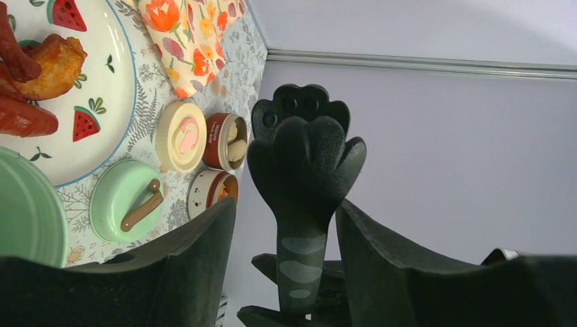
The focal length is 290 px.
Prompt: To move the green lid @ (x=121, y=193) closer to the middle of the picture, which way would it have to go, right or left?
Response: Right.

Prompt: To approach the green lid, should a gripper at the image's centre head left or right in the picture?
Response: Left.

Prompt: Which way should the plate @ (x=92, y=110) slide to get farther from the centre of the photo, right or left?
Response: Left.

